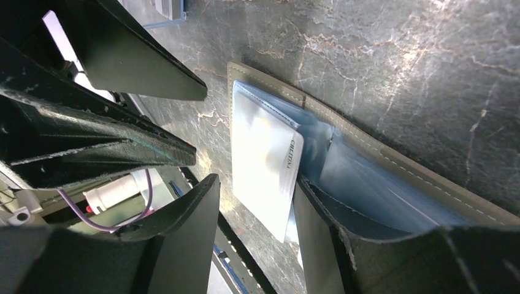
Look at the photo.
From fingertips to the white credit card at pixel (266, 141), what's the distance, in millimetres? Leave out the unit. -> 22
